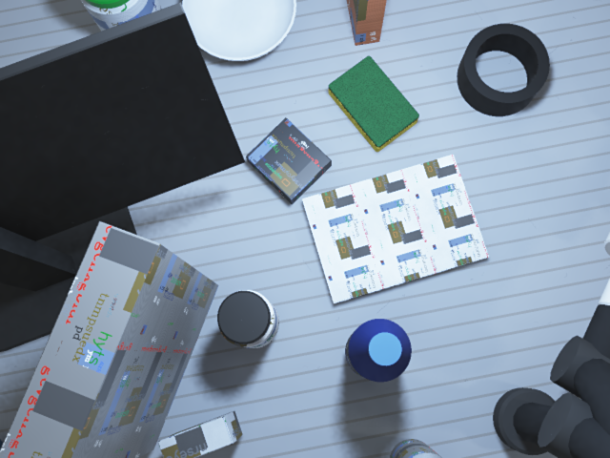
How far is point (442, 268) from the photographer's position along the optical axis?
0.833 metres

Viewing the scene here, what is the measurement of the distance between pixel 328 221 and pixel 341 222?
0.016 meters

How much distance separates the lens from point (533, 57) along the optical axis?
85.5 cm

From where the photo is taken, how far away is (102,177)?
0.647 metres

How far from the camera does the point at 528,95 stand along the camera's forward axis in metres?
0.834

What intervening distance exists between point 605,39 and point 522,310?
0.371 meters

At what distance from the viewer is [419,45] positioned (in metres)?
0.901

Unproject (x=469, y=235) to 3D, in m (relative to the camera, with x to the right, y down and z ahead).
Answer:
(0.200, 0.008, 0.839)

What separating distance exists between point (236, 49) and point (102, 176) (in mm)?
333

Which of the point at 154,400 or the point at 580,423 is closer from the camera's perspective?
the point at 580,423

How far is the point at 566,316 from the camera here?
83.1 cm

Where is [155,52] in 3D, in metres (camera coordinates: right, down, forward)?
(-0.101, -0.119, 0.467)

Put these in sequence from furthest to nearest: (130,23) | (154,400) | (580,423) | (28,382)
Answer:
(28,382)
(154,400)
(580,423)
(130,23)

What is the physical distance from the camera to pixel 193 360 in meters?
0.834

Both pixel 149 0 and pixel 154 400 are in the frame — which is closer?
pixel 154 400

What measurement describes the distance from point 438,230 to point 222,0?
416 millimetres

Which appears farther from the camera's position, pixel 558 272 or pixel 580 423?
pixel 558 272

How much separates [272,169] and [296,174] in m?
0.031

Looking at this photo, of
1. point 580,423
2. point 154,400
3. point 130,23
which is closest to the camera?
point 130,23

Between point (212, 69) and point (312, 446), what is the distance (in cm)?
49.0

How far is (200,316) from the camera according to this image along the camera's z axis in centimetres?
80.7

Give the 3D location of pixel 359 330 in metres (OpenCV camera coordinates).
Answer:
(0.055, 0.101, 0.689)

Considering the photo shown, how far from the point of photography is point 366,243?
2.759ft
